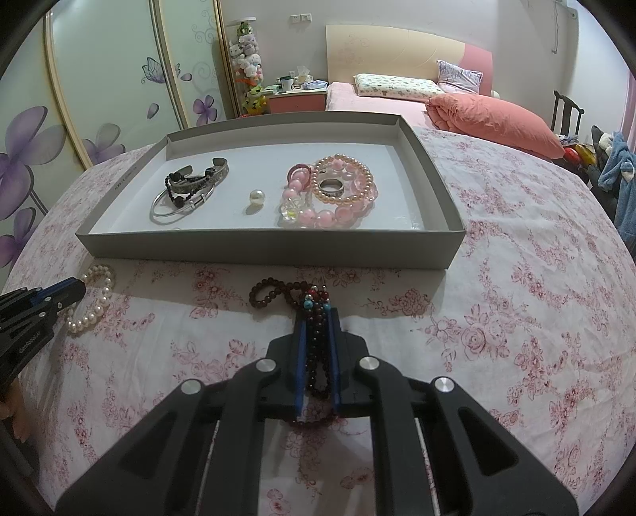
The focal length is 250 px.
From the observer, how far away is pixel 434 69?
1400 millimetres

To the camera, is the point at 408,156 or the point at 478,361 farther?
the point at 408,156

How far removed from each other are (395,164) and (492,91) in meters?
2.391

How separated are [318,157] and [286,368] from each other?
223mm

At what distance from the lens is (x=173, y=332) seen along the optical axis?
0.424 feet

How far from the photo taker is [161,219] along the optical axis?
0.653 feet

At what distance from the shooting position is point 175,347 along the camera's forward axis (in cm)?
12.3

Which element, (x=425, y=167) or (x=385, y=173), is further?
(x=385, y=173)

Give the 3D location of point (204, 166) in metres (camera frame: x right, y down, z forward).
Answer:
(-0.134, -0.110, 0.256)

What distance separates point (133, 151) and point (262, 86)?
73.89 inches

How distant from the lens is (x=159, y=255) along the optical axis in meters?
0.158

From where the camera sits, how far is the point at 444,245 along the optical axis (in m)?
0.127

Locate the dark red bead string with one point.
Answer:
(274,291)

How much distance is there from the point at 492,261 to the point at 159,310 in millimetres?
239

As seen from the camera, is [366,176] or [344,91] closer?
[366,176]

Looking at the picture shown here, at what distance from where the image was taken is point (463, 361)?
0.108m

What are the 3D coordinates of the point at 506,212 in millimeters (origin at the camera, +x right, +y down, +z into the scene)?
(182, -45, 180)

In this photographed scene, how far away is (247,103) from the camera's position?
68.27 inches
